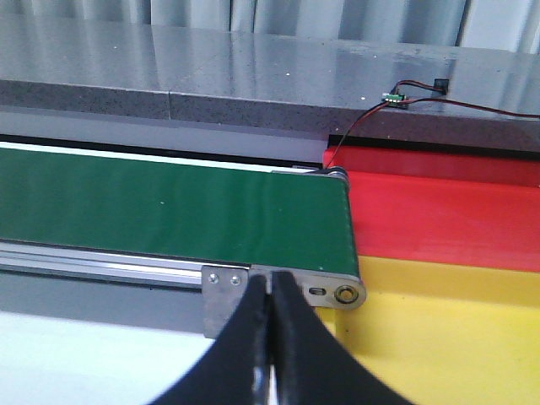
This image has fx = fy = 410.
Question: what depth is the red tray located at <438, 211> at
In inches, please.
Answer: 19.7 in.

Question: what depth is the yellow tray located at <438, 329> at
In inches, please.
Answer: 13.2 in.

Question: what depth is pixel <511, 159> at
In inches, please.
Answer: 22.1 in.

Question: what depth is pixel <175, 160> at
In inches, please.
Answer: 23.4 in.

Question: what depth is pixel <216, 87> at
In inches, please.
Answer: 23.4 in.

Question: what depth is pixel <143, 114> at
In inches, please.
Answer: 22.6 in.

